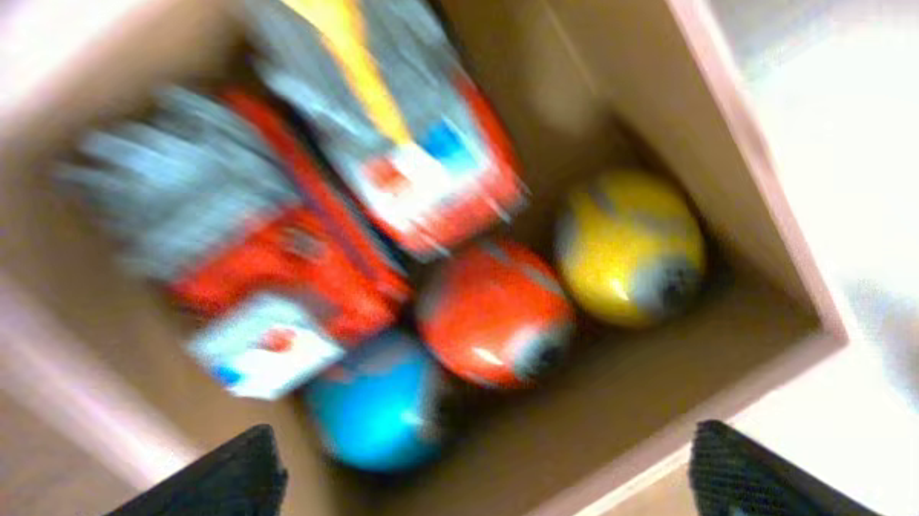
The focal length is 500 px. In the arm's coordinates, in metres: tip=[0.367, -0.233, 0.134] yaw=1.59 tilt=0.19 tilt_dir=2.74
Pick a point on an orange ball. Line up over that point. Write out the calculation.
Orange ball: pixel (495, 313)
Where the gripper would land: (469, 293)
Gap right in the picture: about 0.009 m
Gap up in the picture: about -0.006 m
Picture right, in the arm's axes = (cos(yaw), sin(yaw)) = (cos(1.59), sin(1.59)) = (-0.019, 1.000)
Picture up, in the arm's axes = (-sin(yaw), cos(yaw)) = (-1.000, -0.019)
Move = gap right * picture right + gap up * picture up = 0.009 * (-0.019, 1.000) + (-0.006) * (-1.000, -0.019) = (0.006, 0.009) m
Goal = tip + move = (0.367, -0.233) + (0.006, 0.009) = (0.373, -0.224) m
Length of the move = sqrt(0.006^2 + 0.009^2) = 0.011 m
Lined up before moving (within 0.02 m)? 0.011 < 0.02, so yes
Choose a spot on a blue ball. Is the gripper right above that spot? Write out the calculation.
Blue ball: pixel (372, 397)
Where the gripper would land: (469, 293)
Gap right in the picture: about -0.037 m
Gap up in the picture: about -0.038 m
Picture right, in the arm's axes = (cos(yaw), sin(yaw)) = (cos(1.59), sin(1.59)) = (-0.019, 1.000)
Picture up, in the arm's axes = (-sin(yaw), cos(yaw)) = (-1.000, -0.019)
Move = gap right * picture right + gap up * picture up = -0.037 * (-0.019, 1.000) + (-0.038) * (-1.000, -0.019) = (0.039, -0.036) m
Goal = tip + move = (0.367, -0.233) + (0.039, -0.036) = (0.406, -0.269) m
Length of the move = sqrt(0.039^2 + (-0.036)^2) = 0.053 m
Lined up (within 0.02 m)? 0.053 >= 0.02, so no
